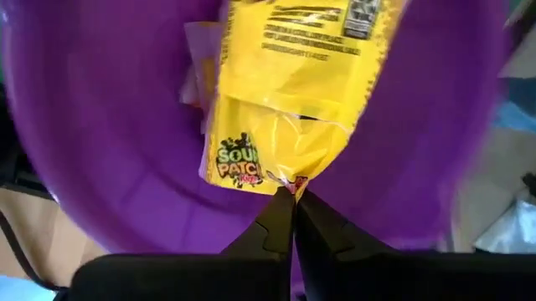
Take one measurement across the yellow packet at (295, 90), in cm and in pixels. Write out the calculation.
Real span: about 5.4 cm
Edge pixels: (218, 77), (366, 103)
Span in pixels = sqrt((366 - 218)^2 + (103 - 77)^2) = 150 px
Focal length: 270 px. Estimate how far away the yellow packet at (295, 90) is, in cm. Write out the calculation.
Depth = focal length * real span / span in pixels = 270 * 5.4 / 150 = 9.7 cm
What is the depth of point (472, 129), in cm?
10.7
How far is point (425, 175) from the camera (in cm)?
12.1
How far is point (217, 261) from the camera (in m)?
0.04
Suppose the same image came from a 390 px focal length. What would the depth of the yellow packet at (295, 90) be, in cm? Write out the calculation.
Depth = focal length * real span / span in pixels = 390 * 5.4 / 150 = 14.0 cm
